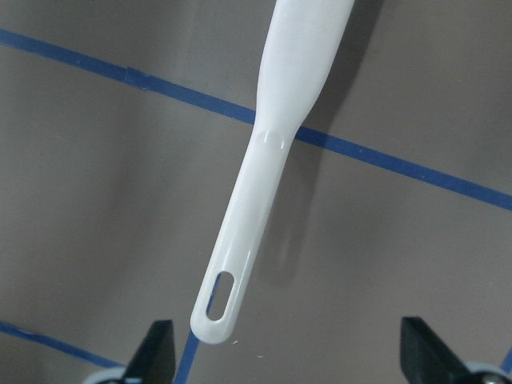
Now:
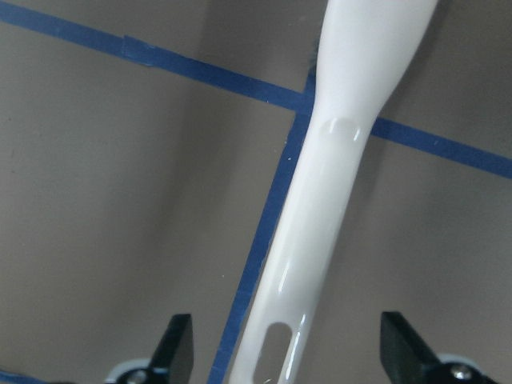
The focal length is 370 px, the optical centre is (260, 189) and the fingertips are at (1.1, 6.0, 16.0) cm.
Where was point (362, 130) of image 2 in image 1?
[286, 140]
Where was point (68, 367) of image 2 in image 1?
[75, 329]
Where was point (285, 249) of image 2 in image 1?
[229, 224]
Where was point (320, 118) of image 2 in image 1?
[257, 130]
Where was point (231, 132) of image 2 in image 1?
[206, 141]
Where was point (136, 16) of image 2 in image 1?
[136, 53]
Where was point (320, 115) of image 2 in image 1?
[257, 128]
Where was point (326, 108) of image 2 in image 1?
[261, 122]
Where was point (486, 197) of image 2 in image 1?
[399, 194]
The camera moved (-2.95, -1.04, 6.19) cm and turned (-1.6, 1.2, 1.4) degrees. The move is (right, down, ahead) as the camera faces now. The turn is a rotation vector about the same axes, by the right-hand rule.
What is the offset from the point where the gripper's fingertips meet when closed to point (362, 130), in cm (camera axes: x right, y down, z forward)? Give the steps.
In image 1: (286, 140)
Lens distortion: small
Without the rotation = (286, 140) rotated by (1.6, -1.2, -1.4) degrees = (277, 129)
Shift in x = 277 − 362 = -85 px
Pixels from centre = 277 − 260 = 17 px
Depth = (focal length × move right − pixels from centre × move ahead) ÷ shift = (370 × (-2.95) − 17 × 6.19) ÷ (-85) = (-1091.5 − 105.23) ÷ (-85) = -1196.73 ÷ (-85) = 14.1 cm
Right of the camera = (x − centre x) × depth ÷ focal length = (362 − 260) × 14.1 ÷ 370 = 3.9 cm
Down from the camera = (y − centre y) × depth ÷ focal length = (130 − 189) × 14.1 ÷ 370 = -2.2 cm
Offset = (right, down, depth) − fingertips = (3.9, -2.2, 14.1) − (1.1, 6.0, 16.0) = (2.8, -8.2, -1.9) cm
Between the fingers? no
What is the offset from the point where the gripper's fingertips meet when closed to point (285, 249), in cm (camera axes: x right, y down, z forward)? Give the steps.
In image 1: (229, 224)
Lens distortion: small
Without the rotation = (229, 224) rotated by (1.6, -1.2, -1.4) degrees = (222, 214)
Shift in x = 222 − 285 = -63 px
Pixels from centre = 222 − 260 = -38 px
Depth = (focal length × move right − pixels from centre × move ahead) ÷ shift = (370 × (-2.95) − (-38) × 6.19) ÷ (-63) = (-1091.5 − (-235.22)) ÷ (-63) = -856.28 ÷ (-63) = 13.6 cm
Right of the camera = (x − centre x) × depth ÷ focal length = (285 − 260) × 13.6 ÷ 370 = 0.9 cm
Down from the camera = (y − centre y) × depth ÷ focal length = (249 − 189) × 13.6 ÷ 370 = 2.2 cm
Offset = (right, down, depth) − fingertips = (0.9, 2.2, 13.6) − (1.1, 6.0, 16.0) = (-0.2, -3.8, -2.4) cm
Between the fingers? no
